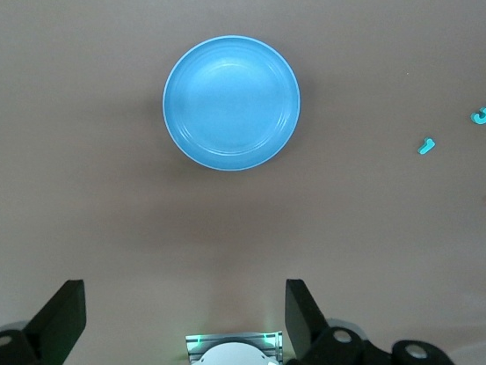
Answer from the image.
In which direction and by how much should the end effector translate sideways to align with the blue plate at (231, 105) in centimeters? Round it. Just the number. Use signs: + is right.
5
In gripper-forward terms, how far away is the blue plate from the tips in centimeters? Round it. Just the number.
36
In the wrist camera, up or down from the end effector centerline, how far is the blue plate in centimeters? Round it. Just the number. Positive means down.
-11
